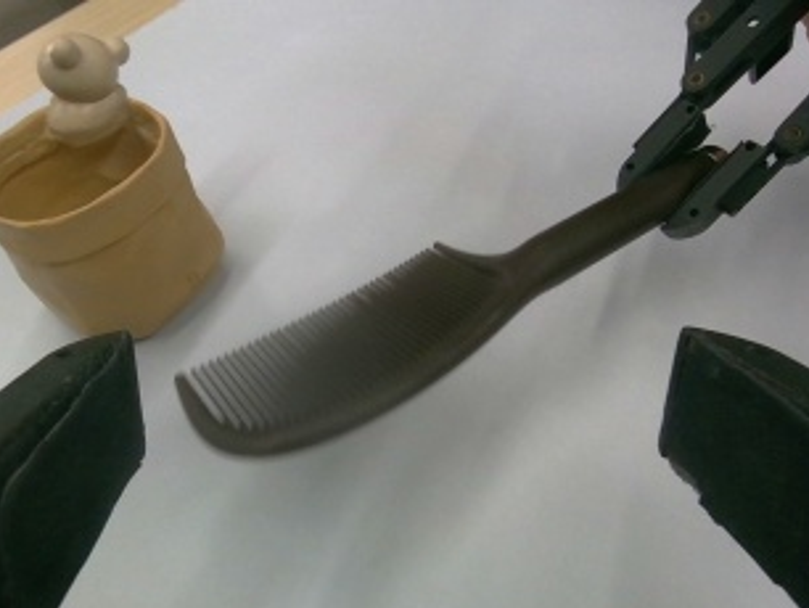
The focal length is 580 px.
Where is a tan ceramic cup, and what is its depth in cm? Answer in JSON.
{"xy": [93, 212], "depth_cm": 19.3}
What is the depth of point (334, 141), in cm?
33.2
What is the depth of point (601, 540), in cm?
20.2
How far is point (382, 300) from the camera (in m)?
0.205
